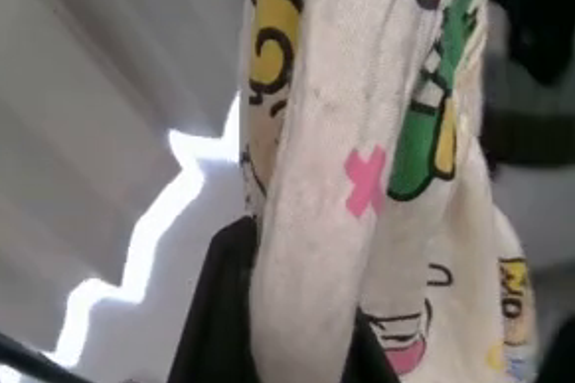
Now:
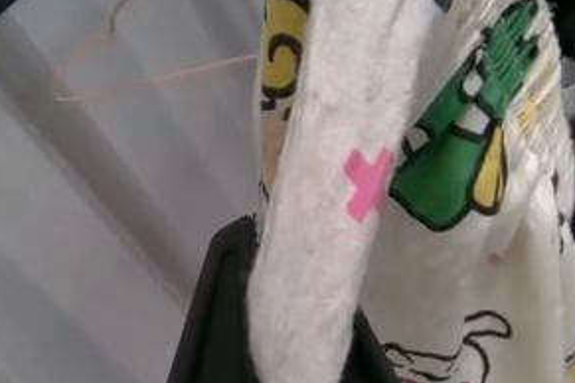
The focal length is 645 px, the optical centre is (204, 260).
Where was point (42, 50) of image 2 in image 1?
out of view
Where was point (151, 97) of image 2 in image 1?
out of view
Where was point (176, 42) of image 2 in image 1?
out of view
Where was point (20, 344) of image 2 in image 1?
out of view
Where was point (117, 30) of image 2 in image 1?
out of view
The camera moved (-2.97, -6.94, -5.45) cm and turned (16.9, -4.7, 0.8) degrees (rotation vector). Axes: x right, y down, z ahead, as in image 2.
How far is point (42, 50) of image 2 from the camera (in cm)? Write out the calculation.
Match in image 1: out of view, so can't triangulate
Depth ≈ 95.3 cm
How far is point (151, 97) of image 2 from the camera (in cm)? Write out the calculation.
Match in image 1: out of view, so can't triangulate
Depth ≈ 109.5 cm
